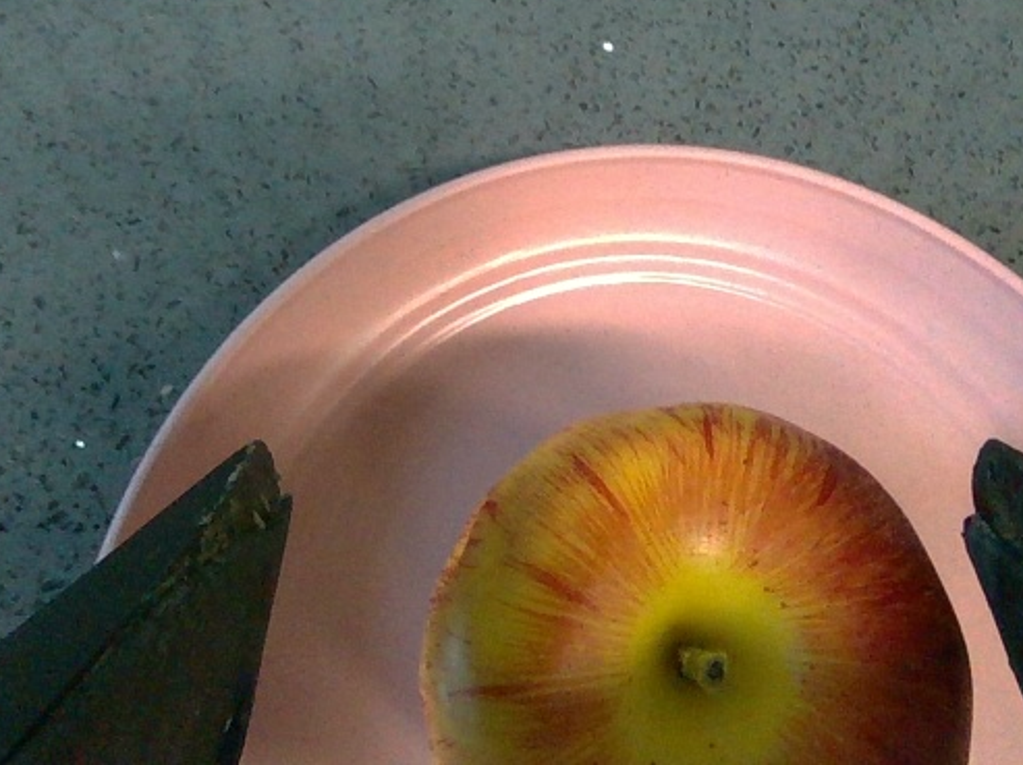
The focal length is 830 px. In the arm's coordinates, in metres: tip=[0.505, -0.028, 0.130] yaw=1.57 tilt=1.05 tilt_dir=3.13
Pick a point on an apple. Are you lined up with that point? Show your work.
Apple: pixel (704, 598)
Going straight down, the gripper lands at: (604, 467)
Gap right in the image ≈ 0.012 m
Gap up in the image ≈ -0.016 m
Image right, in the arm's axes = (cos(yaw), sin(yaw)) = (cos(1.57), sin(1.57)) = (0.001, 1.000)
Image up, in the arm's axes = (-sin(yaw), cos(yaw)) = (-1.000, 0.001)
Move = gap right · image right + gap up · image up = 0.012 · (0.001, 1.000) + (-0.016) · (-1.000, 0.001) = (0.016, 0.012) m
Goal = tip + move = (0.505, -0.028) + (0.016, 0.012) = (0.521, -0.016) m
Distance to move = √(0.016² + 0.012²) = 0.02000 m
Lined up (within 0.02 m)? 0.02000 ≥ 0.02, so no
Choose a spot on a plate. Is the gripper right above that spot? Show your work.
Plate: pixel (557, 268)
Going straight down, the gripper lands at: (604, 467)
Gap right in the image ≈ -0.003 m
Gap up in the image ≈ 0.060 m
Image right, in the arm's axes = (cos(yaw), sin(yaw)) = (cos(1.57), sin(1.57)) = (0.001, 1.000)
Image up, in the arm's axes = (-sin(yaw), cos(yaw)) = (-1.000, 0.001)
Move = gap right · image right + gap up · image up = -0.003 · (0.001, 1.000) + 0.060 · (-1.000, 0.001) = (-0.060, -0.003) m
Goal = tip + move = (0.505, -0.028) + (-0.060, -0.003) = (0.445, -0.031) m
Distance to move = √((-0.060)² + (-0.003)²) = 0.060 m
Lined up (within 0.02 m)? 0.060 ≥ 0.02, so no
